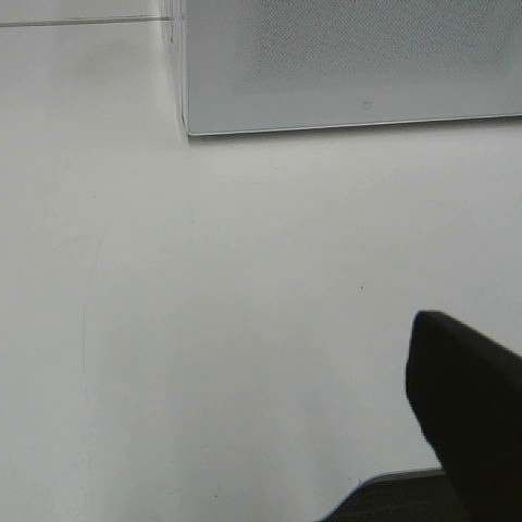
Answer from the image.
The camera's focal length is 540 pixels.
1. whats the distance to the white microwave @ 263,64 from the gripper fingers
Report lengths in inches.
15.7 in
